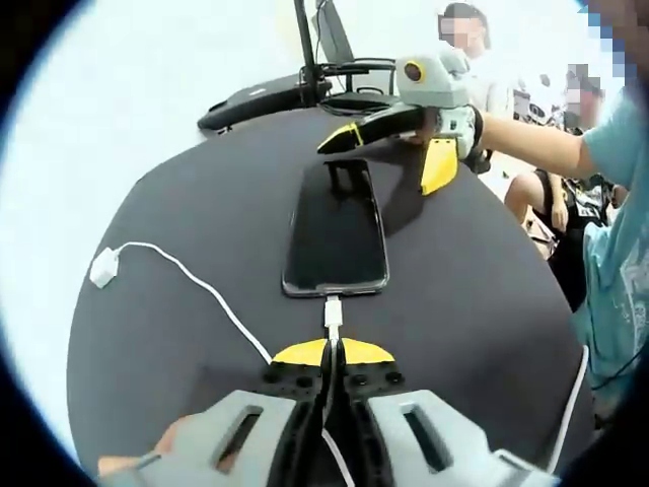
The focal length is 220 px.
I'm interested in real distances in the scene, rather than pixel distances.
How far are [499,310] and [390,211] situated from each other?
0.127 meters

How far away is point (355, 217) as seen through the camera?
0.182m

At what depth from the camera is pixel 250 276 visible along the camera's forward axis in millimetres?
163

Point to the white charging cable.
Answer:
(212, 290)

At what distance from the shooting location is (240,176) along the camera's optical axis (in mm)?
273

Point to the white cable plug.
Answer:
(332, 312)

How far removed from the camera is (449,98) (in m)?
0.153

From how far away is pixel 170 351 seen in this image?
0.123 metres

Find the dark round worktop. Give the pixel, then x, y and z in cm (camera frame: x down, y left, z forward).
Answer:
[183, 193], at (-8.2, 23.5, 28.1)

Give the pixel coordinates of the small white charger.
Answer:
[102, 269]

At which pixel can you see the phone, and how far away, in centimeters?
(336, 232), 17.6 centimeters

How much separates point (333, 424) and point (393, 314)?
79mm

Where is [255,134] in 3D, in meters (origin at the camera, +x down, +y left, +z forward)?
(-0.228, 0.152, 0.386)

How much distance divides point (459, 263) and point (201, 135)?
3.765 ft

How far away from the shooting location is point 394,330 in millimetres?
122

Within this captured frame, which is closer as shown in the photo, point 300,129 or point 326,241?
point 326,241

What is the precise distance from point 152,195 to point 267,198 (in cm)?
30.5

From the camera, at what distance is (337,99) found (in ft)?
1.342

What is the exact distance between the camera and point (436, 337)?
113mm

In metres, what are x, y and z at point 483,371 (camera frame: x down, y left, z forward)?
(0.080, -0.097, 0.090)

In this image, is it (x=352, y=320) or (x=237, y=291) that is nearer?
(x=352, y=320)

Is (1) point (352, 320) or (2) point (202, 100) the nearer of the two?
(1) point (352, 320)
